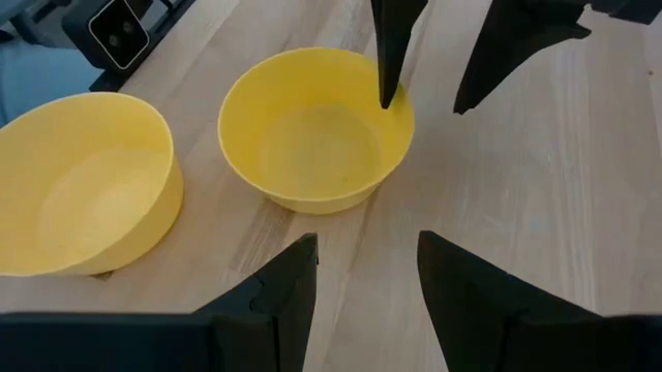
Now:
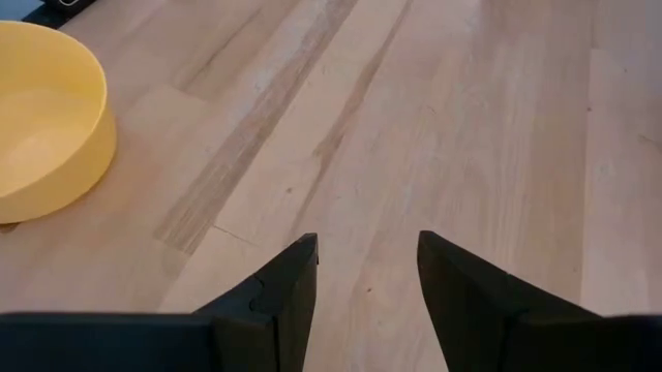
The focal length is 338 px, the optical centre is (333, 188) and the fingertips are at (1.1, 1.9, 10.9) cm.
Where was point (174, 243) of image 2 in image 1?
[249, 270]
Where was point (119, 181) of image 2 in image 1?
[191, 221]
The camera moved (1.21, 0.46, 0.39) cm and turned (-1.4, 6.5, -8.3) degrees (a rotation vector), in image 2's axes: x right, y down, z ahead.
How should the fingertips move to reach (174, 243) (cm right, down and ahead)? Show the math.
Match in image 1: (249, 270)
Lens distortion: small
Without the rotation = (249, 270) rotated by (1.4, -6.5, 8.3) degrees = (197, 248)
Disparity in x = 197 - 174 = 23 px
Pixels from centre = 197 - 333 = -136 px
Depth = (focal length · move right - pixels from centre · move ahead) / disparity = (338 · 1.21 - (-136) · 0.39) / 23 = (408.98 - (-53.04)) / 23 = 462.02 / 23 = 20.1 cm
Right of the camera = (x - centre x) · depth / focal length = (174 - 333) · 20.1 / 338 = -9.5 cm
Down from the camera = (y - centre y) · depth / focal length = (243 - 188) · 20.1 / 338 = 3.3 cm
From the fingertips = (right, down, depth) - fingertips = (-9.5, 3.3, 20.1) - (1.1, 1.9, 10.9) = (-10.6, 1.4, 9.2) cm
Would the fingertips close on that exact spot? no
